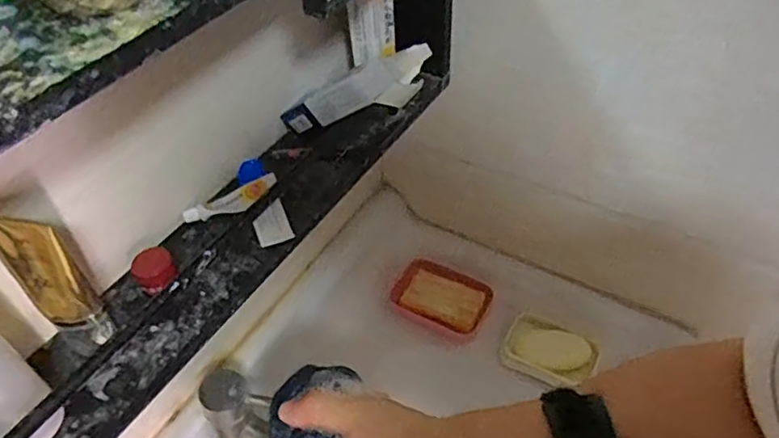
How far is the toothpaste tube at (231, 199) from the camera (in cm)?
53.9
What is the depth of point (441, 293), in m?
0.813
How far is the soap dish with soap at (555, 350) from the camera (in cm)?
76.7
